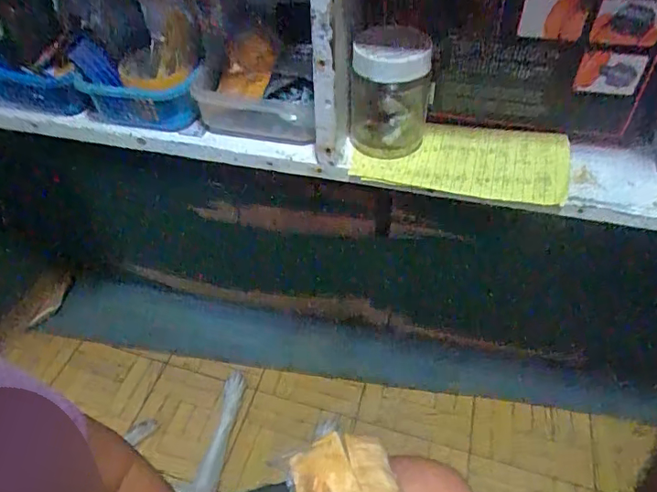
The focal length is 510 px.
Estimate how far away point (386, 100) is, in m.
0.438
